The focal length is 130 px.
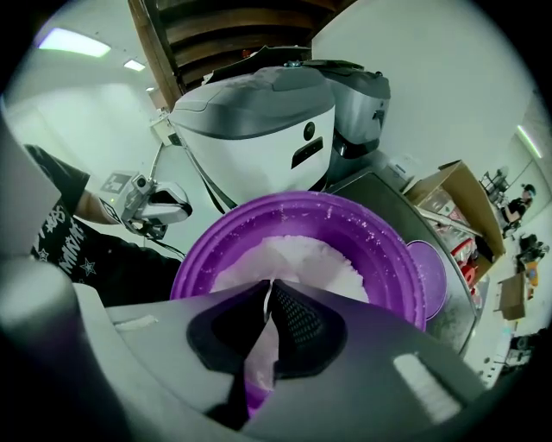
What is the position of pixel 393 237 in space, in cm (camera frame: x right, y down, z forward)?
(8.2, 1.4, 7.0)

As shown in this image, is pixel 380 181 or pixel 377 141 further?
pixel 377 141

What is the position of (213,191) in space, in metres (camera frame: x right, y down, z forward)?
(-0.253, -0.110, 0.515)

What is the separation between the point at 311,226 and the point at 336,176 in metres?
0.855

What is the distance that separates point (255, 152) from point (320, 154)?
27.0 centimetres

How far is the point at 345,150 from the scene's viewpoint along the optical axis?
0.688m

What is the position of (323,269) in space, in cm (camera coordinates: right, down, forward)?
(5.4, 5.7, 13.2)

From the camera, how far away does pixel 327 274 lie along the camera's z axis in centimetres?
12.9

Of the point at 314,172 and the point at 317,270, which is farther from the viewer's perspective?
the point at 314,172

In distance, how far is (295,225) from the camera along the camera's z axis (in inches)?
5.05

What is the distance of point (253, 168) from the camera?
315mm

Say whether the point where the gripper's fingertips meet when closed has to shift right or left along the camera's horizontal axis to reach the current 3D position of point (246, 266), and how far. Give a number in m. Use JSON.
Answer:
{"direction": "left", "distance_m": 0.021}

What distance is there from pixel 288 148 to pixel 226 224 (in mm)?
295

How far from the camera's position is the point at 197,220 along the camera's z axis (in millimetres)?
1361

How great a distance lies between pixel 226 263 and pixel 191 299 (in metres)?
0.053

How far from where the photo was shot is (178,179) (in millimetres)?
1832

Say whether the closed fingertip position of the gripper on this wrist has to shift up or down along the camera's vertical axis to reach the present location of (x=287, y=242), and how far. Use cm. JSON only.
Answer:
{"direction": "up", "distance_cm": 2.5}

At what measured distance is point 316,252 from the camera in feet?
0.456

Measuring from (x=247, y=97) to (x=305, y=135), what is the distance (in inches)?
7.20

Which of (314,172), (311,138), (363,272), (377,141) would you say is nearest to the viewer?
(363,272)

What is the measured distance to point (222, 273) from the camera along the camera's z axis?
0.111 meters

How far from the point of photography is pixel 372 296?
97 mm

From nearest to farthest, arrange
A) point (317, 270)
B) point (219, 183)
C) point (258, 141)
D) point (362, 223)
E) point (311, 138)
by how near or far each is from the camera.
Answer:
point (362, 223) < point (317, 270) < point (258, 141) < point (311, 138) < point (219, 183)

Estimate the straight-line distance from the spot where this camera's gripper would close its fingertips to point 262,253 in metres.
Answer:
0.032

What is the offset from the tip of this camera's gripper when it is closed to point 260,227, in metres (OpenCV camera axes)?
(-0.005, -0.044, 0.012)

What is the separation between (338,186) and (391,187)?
16.0 centimetres

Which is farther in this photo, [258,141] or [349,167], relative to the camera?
[349,167]
